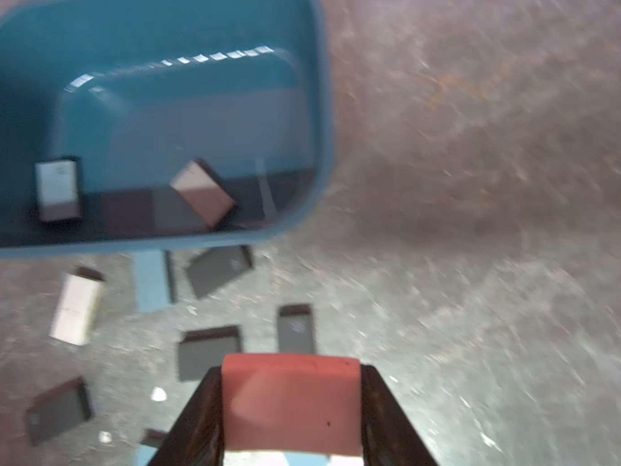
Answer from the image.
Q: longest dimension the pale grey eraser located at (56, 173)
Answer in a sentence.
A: Taking its longest dimension, the pale grey eraser located at (56, 173) measures about 45 millimeters.
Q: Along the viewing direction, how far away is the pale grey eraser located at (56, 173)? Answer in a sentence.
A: The pale grey eraser located at (56, 173) appears at a camera distance of 241 millimeters.
